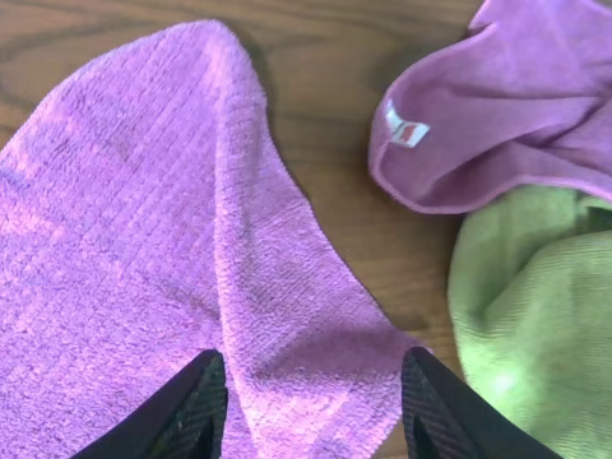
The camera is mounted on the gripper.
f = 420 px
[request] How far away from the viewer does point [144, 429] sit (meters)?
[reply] 0.062
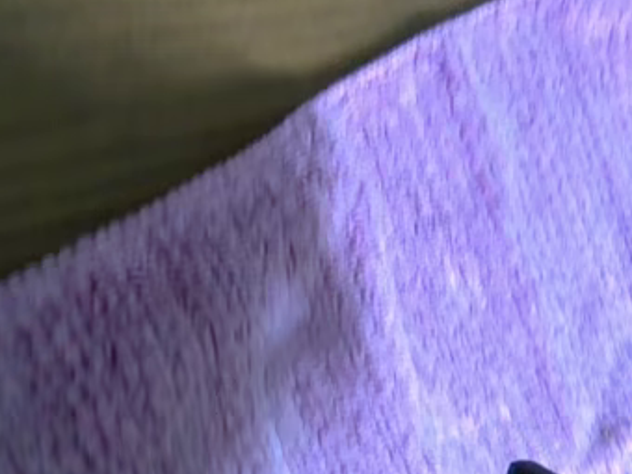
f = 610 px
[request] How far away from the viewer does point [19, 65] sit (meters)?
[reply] 0.101
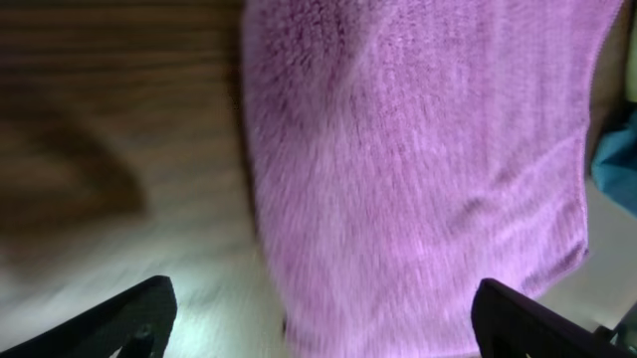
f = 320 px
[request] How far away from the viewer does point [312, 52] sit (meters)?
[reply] 0.129
